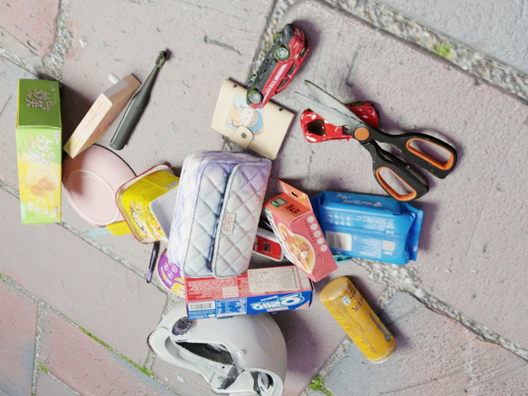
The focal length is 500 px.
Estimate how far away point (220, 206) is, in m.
0.724
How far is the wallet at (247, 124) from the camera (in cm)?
74.5
